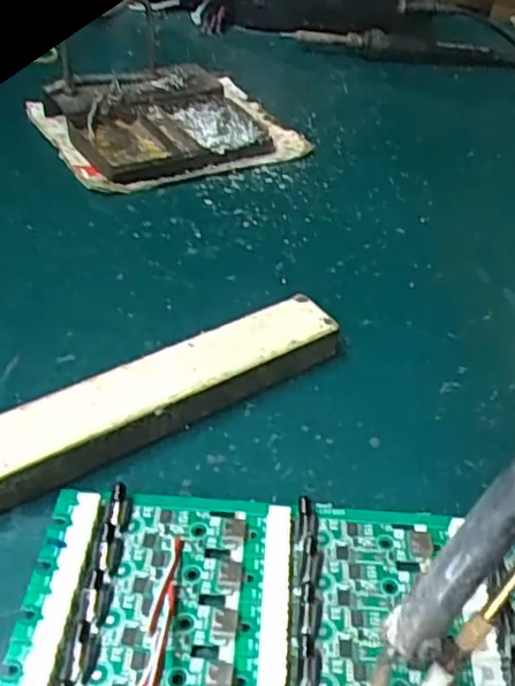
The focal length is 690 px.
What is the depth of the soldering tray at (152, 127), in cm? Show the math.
Edges: (24, 102), (313, 149)
Real span: about 18.9 cm
Apparent span = sqrt((313 - 24)^2 + (149 - 102)^2) = 293 px
Depth = focal length * real span / apparent span = 690 * 18.9 / 293 = 44.5 cm
